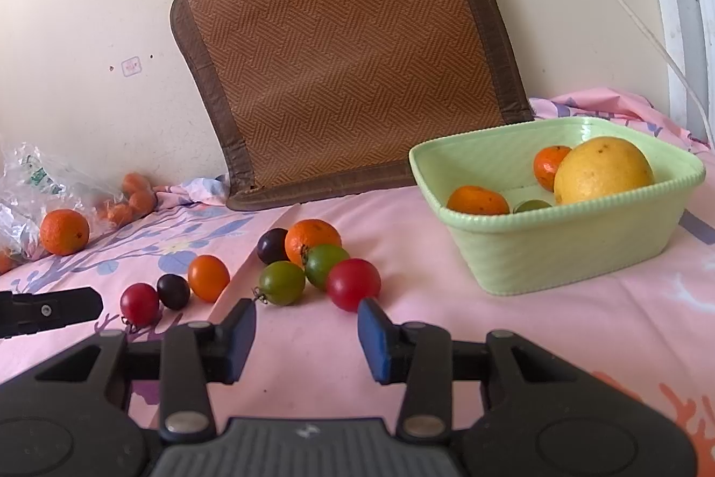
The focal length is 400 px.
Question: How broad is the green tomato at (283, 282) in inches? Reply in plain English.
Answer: Close to 1.1 inches.

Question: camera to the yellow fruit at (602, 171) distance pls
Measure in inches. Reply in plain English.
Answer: The yellow fruit at (602, 171) sits about 6.3 inches away.

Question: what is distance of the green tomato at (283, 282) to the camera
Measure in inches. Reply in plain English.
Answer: Its depth is about 9.2 inches.

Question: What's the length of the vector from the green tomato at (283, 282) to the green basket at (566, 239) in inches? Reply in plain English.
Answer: approx 6.2 inches

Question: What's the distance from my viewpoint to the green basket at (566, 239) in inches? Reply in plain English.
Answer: Maybe 6.3 inches.

